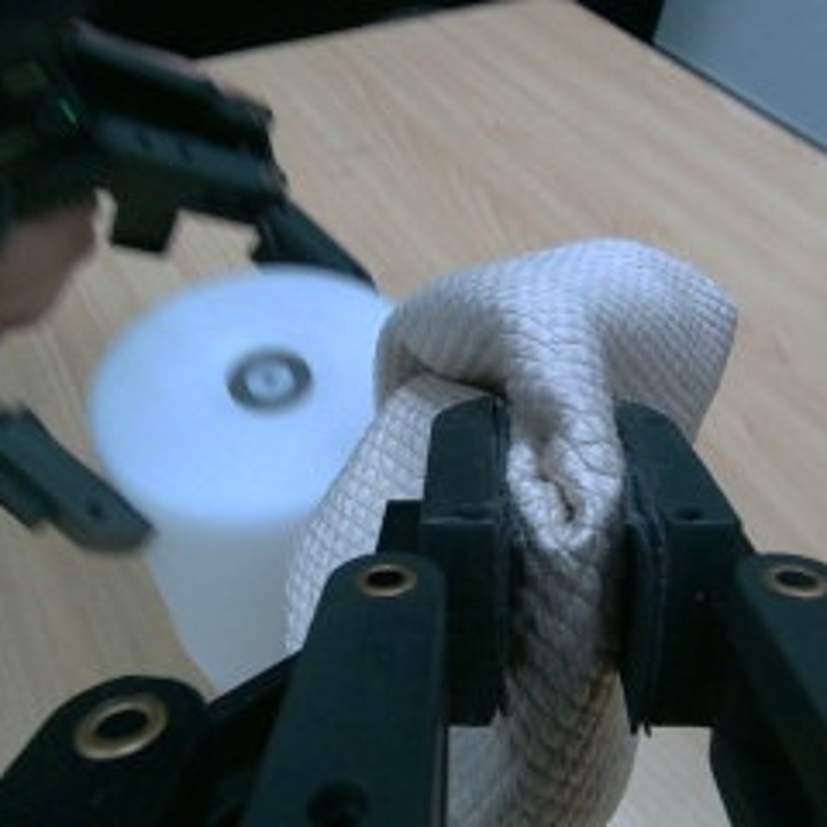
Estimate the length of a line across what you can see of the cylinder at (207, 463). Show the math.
Physical size ≈ 8.6 cm
Edge pixels: (159, 591), (281, 268)
Size in pixels = √((281 - 159)² + (591 - 268)²) = 345 px
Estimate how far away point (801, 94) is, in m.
1.546
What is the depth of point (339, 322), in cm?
18.9
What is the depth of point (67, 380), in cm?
32.1
